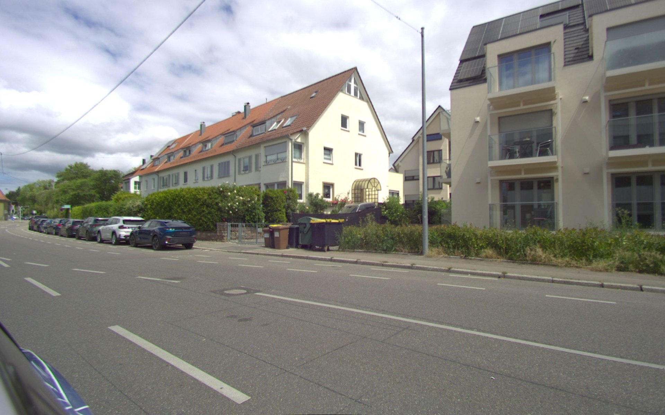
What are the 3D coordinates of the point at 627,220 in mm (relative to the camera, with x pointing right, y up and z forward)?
(9554, -453, 11021)

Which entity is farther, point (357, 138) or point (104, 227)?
point (357, 138)

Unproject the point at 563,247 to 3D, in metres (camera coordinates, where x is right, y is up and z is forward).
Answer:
(7.07, -1.19, 10.34)

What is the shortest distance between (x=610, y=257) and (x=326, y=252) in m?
9.21

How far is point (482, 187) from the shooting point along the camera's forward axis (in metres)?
15.5

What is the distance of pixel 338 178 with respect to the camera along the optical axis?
1114 inches

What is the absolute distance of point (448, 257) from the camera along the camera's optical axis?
467 inches

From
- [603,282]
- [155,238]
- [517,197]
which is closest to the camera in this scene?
[603,282]

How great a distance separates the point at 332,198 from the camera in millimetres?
27838

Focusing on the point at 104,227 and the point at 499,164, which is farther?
the point at 104,227

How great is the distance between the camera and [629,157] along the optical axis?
12.0 meters

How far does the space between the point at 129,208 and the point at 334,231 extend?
20.8 metres

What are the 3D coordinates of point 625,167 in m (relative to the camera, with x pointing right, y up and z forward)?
(10.45, 1.31, 12.11)

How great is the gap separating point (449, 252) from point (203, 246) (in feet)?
40.9

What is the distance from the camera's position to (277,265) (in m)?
11.4

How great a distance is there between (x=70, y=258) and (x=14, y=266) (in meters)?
2.32

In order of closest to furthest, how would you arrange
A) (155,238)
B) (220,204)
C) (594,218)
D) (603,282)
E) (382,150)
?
(603,282) → (594,218) → (155,238) → (220,204) → (382,150)

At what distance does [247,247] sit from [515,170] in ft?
42.0

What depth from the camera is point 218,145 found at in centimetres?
3808

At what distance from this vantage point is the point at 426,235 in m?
12.2

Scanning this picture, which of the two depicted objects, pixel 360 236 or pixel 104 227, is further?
pixel 104 227

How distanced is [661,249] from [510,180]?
21.6 feet

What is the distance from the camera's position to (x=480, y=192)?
15595 mm
